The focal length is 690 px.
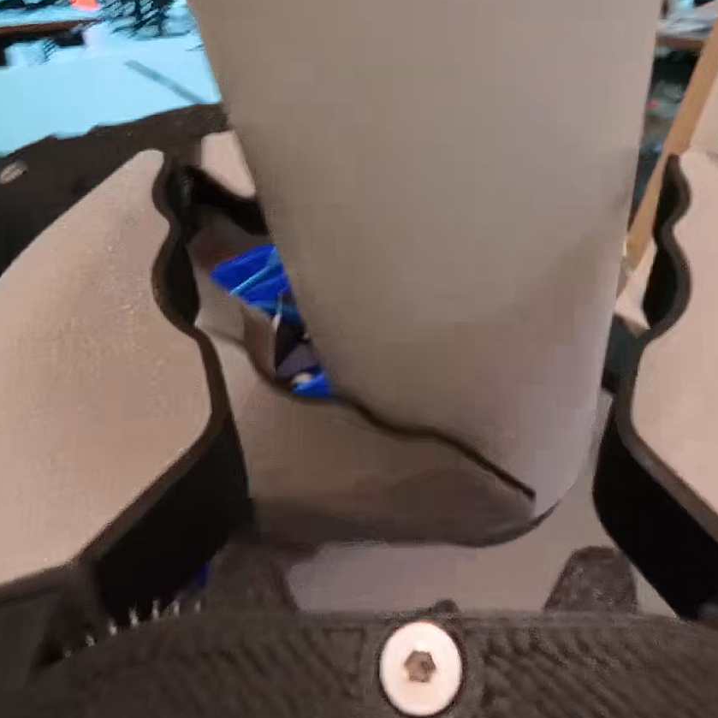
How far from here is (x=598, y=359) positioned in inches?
5.76

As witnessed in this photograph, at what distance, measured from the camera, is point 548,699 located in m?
0.055

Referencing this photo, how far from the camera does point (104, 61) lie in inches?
64.06

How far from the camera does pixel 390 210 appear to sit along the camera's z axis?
98 millimetres

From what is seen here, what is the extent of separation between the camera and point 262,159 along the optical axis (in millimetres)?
101

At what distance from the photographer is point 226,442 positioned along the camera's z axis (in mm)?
79

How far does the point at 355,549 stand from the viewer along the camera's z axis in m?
0.423

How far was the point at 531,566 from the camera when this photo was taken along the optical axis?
1.321 ft
